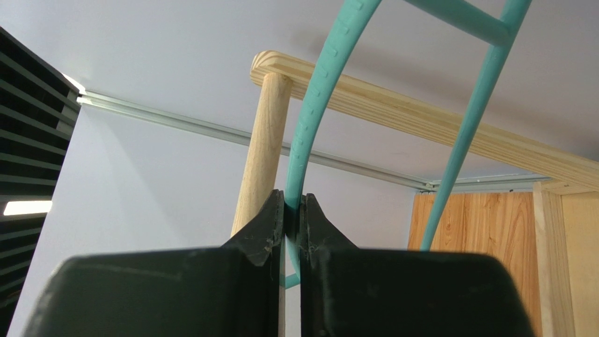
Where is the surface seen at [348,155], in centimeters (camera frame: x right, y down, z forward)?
(14.2, -3.2, 80.5)

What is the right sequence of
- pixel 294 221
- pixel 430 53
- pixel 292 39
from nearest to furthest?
pixel 294 221
pixel 430 53
pixel 292 39

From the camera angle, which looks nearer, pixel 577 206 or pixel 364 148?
pixel 577 206

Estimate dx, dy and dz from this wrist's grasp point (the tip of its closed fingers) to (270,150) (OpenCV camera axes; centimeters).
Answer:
(-2.1, -3.1, 11.5)

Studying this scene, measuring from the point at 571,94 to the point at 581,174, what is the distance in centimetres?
12.2

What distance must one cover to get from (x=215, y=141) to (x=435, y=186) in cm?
62.8

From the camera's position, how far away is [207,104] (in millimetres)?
626

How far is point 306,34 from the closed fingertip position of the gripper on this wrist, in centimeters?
23.9

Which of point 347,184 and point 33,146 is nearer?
point 347,184

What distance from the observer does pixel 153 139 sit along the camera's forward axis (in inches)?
29.19

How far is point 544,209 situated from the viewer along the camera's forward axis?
1.670 ft

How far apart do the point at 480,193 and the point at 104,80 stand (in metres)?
0.85

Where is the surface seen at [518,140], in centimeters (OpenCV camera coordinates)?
(24.6, -3.0, 33.0)

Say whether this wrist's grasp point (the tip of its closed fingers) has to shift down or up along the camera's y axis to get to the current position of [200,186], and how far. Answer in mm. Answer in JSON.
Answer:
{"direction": "down", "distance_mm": 33}

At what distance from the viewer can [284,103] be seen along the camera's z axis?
0.904 ft

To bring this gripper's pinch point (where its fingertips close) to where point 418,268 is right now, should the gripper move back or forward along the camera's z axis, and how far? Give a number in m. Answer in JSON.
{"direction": "back", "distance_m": 0.116}

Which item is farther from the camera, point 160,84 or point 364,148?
point 364,148

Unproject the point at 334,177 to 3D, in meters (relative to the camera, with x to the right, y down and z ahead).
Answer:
(0.113, 0.030, 0.878)

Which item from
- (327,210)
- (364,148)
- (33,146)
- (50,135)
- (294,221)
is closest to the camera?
(294,221)

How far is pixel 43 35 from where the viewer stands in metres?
0.45

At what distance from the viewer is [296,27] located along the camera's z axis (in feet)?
1.04

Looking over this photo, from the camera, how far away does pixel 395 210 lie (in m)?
0.92

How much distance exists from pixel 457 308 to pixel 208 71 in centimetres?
49.5

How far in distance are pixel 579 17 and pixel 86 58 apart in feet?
2.11

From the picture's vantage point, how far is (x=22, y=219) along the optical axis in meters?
2.21

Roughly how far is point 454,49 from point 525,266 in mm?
491

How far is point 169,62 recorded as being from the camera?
46.7 centimetres
